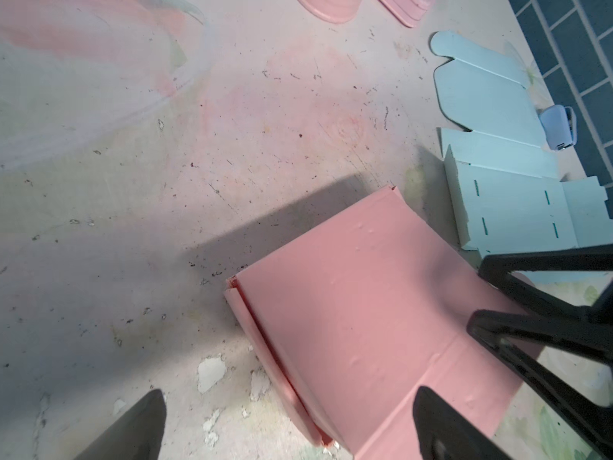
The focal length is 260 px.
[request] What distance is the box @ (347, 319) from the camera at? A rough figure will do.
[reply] 15 centimeters
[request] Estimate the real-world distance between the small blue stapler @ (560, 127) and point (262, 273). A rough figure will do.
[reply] 52 centimeters
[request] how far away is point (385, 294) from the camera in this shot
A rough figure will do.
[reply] 17 centimeters
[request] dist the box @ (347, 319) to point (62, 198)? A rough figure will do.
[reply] 20 centimeters
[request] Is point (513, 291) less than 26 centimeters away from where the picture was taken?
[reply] Yes
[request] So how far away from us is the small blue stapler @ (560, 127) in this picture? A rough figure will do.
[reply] 43 centimeters
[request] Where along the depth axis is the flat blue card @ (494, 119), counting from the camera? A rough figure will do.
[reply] 39 centimeters
